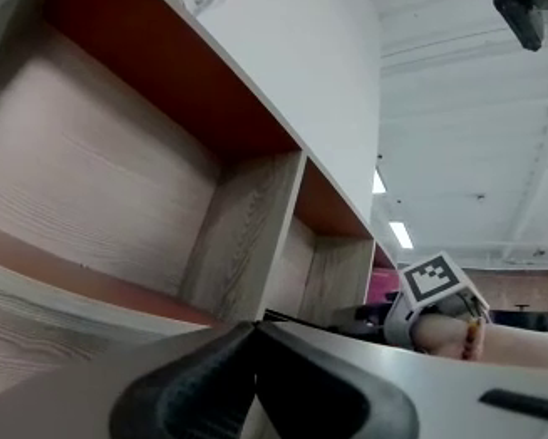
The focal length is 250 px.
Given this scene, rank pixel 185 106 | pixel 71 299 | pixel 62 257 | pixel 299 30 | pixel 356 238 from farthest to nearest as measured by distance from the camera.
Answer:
pixel 299 30
pixel 356 238
pixel 185 106
pixel 62 257
pixel 71 299

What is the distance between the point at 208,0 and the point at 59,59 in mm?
172

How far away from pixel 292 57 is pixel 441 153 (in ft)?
10.503

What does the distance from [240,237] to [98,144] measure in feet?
0.622

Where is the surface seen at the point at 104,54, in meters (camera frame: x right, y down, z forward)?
(-0.176, -0.172, 0.200)

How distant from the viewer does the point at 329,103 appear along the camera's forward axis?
0.694 meters

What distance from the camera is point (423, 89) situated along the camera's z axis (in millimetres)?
2005

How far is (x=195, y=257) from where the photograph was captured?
12.50 inches

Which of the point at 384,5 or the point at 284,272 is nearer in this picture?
the point at 284,272

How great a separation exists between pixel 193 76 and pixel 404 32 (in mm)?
2058

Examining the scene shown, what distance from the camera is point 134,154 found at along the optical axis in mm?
261

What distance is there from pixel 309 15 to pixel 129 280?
3.175 ft

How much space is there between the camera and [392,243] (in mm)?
4725

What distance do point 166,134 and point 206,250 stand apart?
0.154 meters

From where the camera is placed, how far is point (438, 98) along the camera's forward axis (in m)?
2.080

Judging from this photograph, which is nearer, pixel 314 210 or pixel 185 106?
pixel 185 106

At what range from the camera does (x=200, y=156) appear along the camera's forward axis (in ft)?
1.070

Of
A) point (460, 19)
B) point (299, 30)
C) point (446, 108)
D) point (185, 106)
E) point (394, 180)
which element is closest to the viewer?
point (185, 106)

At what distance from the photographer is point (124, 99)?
0.243 metres

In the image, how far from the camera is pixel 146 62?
20.4 cm

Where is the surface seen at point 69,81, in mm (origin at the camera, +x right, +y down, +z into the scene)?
(-215, -145, 196)

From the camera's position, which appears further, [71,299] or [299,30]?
[299,30]

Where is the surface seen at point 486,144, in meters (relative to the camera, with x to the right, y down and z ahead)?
(2.758, -0.912, 2.676)
